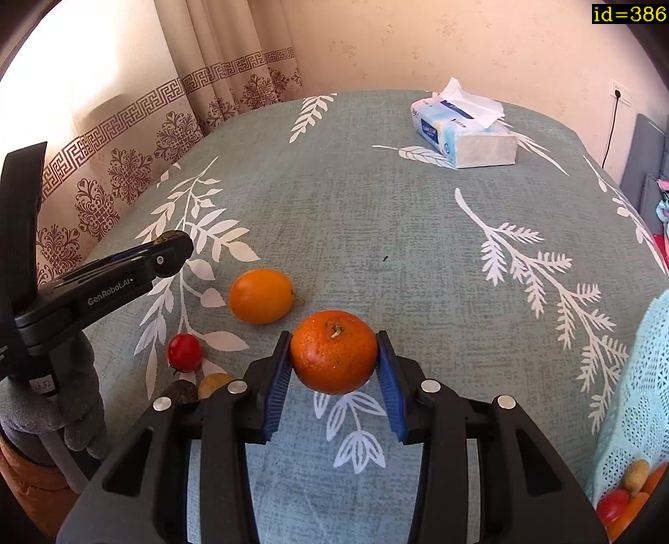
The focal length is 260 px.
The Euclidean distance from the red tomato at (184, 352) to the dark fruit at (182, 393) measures 3.4 cm.
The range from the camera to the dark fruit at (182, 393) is 12.1 cm.
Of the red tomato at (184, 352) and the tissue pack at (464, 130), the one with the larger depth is the tissue pack.
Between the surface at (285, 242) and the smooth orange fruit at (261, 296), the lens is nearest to the smooth orange fruit at (261, 296).
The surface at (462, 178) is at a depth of 22.6 cm.
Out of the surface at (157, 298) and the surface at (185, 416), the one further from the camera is the surface at (157, 298).
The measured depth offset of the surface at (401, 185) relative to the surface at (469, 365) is 10.6 cm.
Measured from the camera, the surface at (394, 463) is 10.5 cm away.
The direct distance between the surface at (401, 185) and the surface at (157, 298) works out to 26.3 cm.
